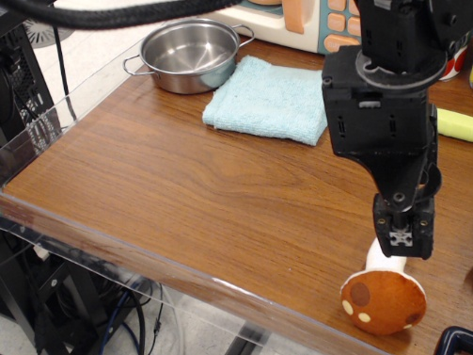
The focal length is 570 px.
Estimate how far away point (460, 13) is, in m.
0.229
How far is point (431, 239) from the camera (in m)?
0.285
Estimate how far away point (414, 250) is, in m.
0.306
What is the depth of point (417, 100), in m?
0.252
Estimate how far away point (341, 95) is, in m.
0.257
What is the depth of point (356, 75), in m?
0.254
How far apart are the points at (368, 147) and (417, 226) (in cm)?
4.5
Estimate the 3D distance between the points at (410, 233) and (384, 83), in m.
0.071
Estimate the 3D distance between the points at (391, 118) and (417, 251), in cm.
8.3
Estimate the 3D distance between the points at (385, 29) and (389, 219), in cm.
9.1
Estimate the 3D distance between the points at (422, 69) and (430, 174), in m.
0.113
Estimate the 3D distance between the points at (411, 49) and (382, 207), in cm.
7.9
